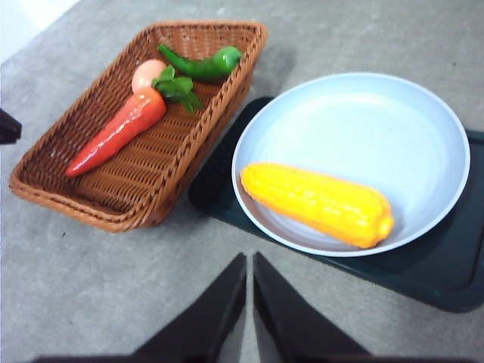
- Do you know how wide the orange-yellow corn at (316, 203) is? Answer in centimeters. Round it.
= 4
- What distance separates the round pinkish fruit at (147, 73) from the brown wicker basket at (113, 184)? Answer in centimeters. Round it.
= 14
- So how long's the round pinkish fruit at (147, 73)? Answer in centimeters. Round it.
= 5
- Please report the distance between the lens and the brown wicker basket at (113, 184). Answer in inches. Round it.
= 15
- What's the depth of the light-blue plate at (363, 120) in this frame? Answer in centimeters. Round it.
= 34
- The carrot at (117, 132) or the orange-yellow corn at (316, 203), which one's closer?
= orange-yellow corn
